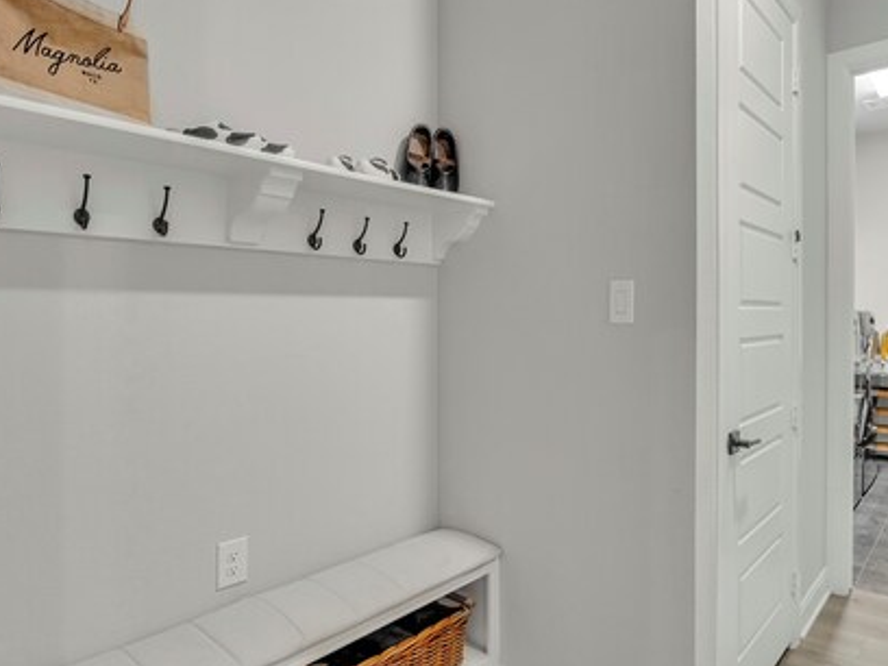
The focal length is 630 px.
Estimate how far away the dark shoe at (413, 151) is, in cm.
199.8
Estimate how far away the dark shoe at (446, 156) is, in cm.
206.2
